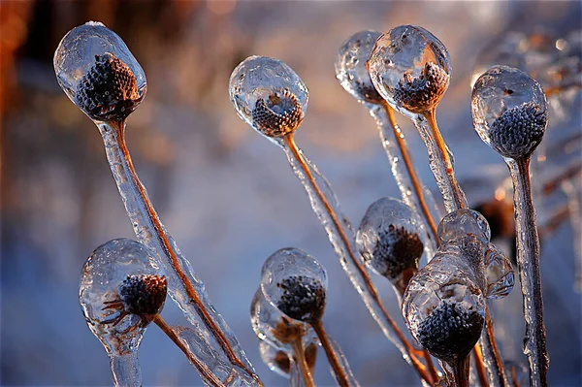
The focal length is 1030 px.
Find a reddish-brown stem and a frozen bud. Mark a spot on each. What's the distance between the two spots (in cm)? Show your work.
Reddish-brown stem: at (411, 172), depth ≈ 31.7 cm
Frozen bud: at (509, 112), depth ≈ 26.0 cm
Offset across the image ≈ 2.3 cm
Depth offset = 31.7 - 26.0 = 5.7 cm
Total distance = √(offset across the image² + depth offset²) = √(2.3² + 5.7²) = 6.1 cm
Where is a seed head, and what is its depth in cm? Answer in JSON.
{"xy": [108, 89], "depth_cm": 26.9}
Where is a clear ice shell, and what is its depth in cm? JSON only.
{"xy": [107, 291], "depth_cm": 25.0}
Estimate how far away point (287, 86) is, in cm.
28.6
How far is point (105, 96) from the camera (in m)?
0.269
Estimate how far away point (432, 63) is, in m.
0.265
